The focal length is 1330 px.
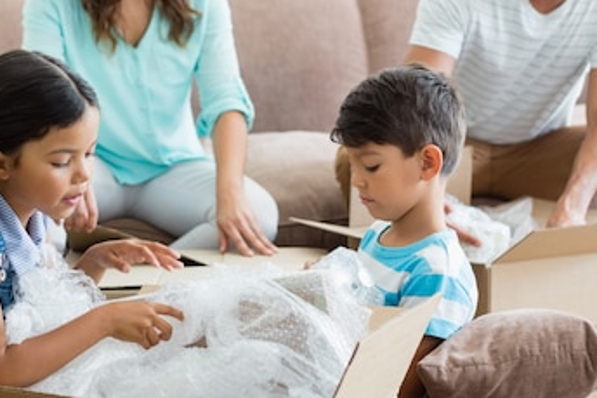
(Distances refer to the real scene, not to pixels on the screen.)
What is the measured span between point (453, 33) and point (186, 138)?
2.05 feet

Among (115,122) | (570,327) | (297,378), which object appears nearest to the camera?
(297,378)

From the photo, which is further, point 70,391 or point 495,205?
point 495,205

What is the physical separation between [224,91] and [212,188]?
23 cm

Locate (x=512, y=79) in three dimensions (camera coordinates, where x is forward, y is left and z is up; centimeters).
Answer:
(295, -47, 26)

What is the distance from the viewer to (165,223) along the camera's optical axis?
278 cm

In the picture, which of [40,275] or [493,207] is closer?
[40,275]

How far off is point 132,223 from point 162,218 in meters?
0.07

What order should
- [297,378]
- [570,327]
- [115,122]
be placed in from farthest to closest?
1. [115,122]
2. [570,327]
3. [297,378]

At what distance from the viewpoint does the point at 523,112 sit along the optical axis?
300cm

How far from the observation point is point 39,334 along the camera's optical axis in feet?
5.24

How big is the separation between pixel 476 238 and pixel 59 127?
985 mm

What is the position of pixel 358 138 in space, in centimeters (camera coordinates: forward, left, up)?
(195, -9, 9)

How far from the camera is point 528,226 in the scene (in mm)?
2670

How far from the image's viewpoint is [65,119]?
1.64 metres

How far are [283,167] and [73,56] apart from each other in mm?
571

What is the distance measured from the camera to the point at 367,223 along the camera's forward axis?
256 cm

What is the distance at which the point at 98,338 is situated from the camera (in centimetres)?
153

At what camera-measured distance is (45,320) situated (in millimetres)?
1627

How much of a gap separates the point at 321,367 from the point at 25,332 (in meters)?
0.37

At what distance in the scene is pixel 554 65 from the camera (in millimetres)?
2937

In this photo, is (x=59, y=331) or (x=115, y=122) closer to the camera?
(x=59, y=331)

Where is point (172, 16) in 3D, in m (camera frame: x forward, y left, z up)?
(2.80, 0.27, 0.38)
